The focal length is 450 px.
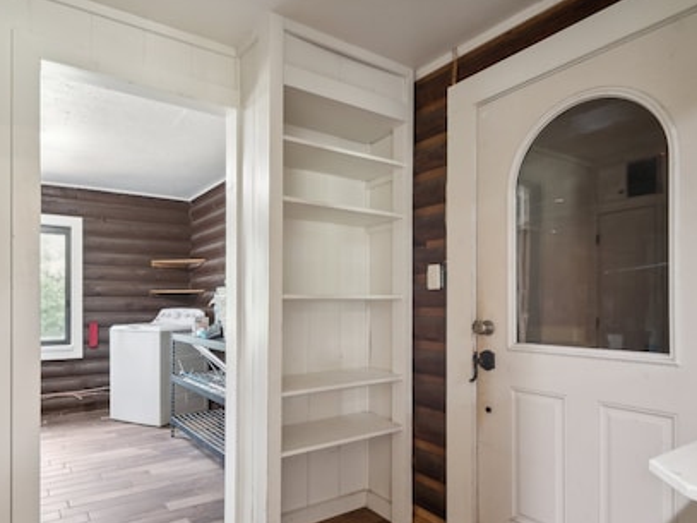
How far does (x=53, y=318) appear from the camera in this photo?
15.8 ft

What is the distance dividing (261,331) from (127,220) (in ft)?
13.5

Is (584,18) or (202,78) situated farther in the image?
(202,78)

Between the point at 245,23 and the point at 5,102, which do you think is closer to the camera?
the point at 5,102

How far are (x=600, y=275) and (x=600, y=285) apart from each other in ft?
0.13

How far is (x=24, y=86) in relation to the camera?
1753 millimetres

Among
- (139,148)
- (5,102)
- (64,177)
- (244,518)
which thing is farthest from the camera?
(64,177)

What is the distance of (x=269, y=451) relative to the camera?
1859 mm

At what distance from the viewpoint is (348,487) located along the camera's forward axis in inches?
98.5

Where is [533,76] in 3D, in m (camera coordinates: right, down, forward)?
(0.74, -0.73, 1.92)

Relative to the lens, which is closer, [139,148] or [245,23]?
[245,23]

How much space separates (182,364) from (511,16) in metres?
3.84

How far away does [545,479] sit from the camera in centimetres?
177

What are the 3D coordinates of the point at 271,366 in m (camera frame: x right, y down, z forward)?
(-0.33, 0.45, 1.89)

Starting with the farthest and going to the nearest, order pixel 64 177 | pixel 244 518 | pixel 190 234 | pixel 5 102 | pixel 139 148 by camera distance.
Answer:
1. pixel 190 234
2. pixel 64 177
3. pixel 139 148
4. pixel 244 518
5. pixel 5 102

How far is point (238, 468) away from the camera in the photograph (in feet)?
6.93

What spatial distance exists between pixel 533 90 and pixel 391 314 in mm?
1249

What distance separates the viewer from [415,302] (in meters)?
2.39

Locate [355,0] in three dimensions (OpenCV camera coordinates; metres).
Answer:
(0.02, -1.05, 1.95)

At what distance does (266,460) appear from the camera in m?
1.85

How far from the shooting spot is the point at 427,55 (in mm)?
2375

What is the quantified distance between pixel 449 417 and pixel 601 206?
3.66ft

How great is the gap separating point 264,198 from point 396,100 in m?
0.93
